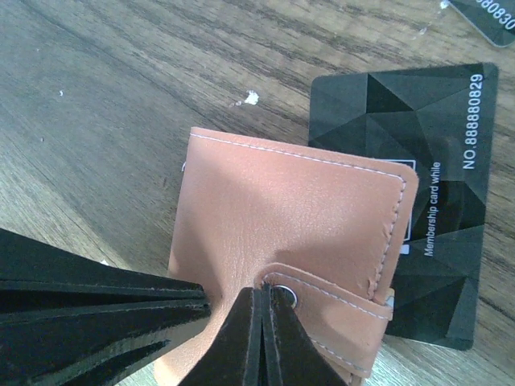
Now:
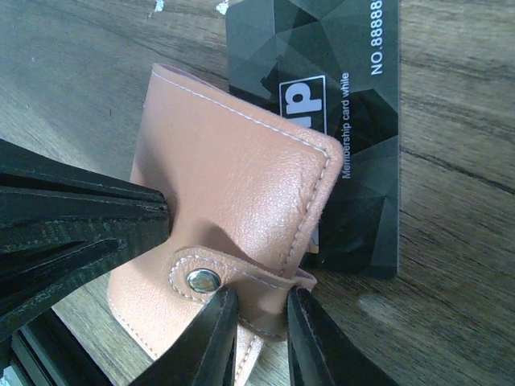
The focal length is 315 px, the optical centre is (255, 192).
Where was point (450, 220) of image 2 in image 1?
out of view
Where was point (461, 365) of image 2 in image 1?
out of view
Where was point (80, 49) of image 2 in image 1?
[133, 105]
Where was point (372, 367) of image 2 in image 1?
on the gripper
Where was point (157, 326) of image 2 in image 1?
out of view
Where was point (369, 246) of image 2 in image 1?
moved
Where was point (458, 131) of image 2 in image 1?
out of view
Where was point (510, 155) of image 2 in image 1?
out of view
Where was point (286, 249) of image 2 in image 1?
moved
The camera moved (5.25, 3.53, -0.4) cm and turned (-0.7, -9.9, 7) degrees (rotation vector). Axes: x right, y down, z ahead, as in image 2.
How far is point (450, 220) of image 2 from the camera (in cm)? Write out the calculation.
In image 1: out of view, so can't triangulate
Estimated depth: about 7.7 cm
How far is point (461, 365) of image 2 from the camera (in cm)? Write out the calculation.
In image 1: out of view, so can't triangulate
Estimated depth: about 7.9 cm
